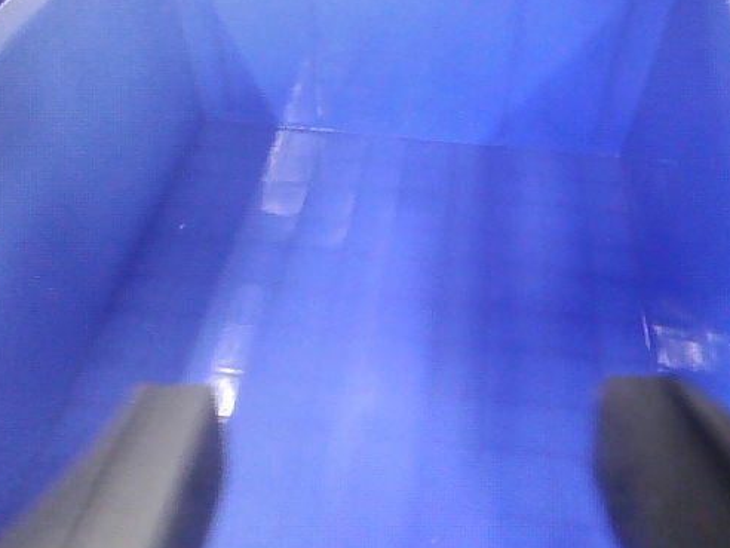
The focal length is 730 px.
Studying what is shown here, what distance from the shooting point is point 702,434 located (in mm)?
91

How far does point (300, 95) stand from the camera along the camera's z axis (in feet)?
1.711

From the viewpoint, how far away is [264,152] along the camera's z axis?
20.45 inches

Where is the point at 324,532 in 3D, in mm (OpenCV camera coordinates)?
(-18, 116, 342)

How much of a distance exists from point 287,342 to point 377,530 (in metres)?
0.116

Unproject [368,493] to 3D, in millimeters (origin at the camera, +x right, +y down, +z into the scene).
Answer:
(2, 103, 354)

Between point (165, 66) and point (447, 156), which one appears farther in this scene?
point (447, 156)

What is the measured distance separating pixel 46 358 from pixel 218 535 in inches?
4.70

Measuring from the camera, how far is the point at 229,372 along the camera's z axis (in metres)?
0.400

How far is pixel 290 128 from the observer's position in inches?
21.12

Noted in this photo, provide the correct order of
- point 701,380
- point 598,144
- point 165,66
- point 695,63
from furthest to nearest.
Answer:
point 598,144 → point 165,66 → point 695,63 → point 701,380

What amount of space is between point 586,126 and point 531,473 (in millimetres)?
260

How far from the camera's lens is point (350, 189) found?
0.495 meters

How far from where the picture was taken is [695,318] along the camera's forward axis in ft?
1.166

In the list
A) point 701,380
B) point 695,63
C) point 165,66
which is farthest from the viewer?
point 165,66

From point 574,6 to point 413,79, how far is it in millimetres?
117

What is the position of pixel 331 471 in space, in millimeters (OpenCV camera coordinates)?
(-16, 94, 361)

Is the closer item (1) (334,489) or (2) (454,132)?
(1) (334,489)

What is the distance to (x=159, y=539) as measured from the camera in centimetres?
8.3

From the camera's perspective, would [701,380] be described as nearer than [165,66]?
Yes

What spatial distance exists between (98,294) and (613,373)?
282mm

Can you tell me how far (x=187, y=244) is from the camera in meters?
0.461

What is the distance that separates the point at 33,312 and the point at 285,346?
0.125m
